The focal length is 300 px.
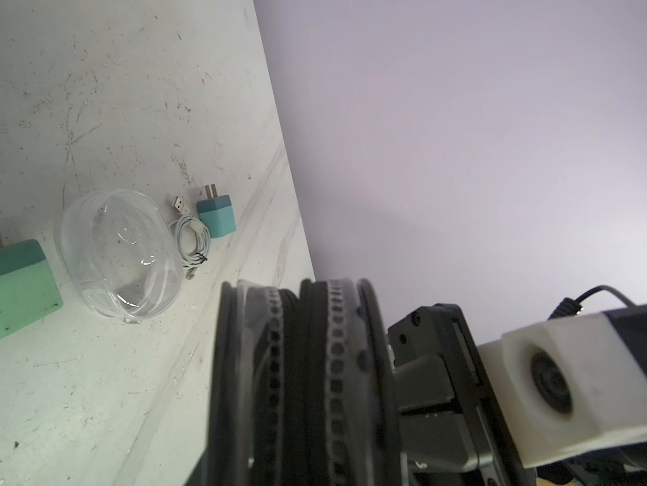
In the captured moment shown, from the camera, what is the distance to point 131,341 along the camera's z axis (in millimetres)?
263

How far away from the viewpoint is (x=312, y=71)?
671 millimetres

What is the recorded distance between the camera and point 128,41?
30.0 cm

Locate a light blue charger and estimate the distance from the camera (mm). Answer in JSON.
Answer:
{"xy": [217, 216], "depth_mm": 366}

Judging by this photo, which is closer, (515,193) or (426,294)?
(515,193)

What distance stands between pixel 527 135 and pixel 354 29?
0.395m

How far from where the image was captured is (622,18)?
53.0 cm

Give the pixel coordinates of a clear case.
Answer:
[122,253]

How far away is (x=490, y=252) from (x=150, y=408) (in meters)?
0.683

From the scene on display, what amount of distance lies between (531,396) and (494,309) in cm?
69.4

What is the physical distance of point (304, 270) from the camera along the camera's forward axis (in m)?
0.687

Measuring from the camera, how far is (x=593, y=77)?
1.843 feet

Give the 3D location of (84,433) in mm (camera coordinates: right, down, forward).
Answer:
(-180, 134, 218)

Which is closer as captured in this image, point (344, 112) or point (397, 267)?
point (344, 112)

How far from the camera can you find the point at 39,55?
0.218m

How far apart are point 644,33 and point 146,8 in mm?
751

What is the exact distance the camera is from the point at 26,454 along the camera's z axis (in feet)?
0.603

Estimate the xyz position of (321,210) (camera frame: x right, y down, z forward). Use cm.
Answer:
(-0.7, -7.7, 76.3)

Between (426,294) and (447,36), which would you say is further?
(426,294)

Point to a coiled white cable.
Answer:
[192,237]
